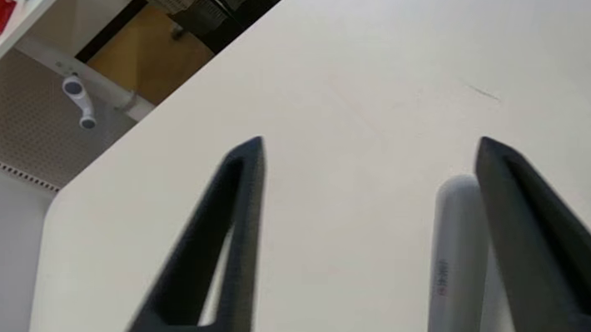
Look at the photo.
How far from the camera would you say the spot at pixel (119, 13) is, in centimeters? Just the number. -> 320.7
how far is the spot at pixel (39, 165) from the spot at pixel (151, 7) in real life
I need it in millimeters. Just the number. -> 1746
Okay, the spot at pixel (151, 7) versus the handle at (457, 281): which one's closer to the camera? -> handle at (457, 281)
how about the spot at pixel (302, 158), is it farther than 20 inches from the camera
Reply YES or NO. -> NO
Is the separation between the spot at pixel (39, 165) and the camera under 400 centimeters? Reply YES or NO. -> YES
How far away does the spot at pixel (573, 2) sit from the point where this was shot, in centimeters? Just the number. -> 27.6
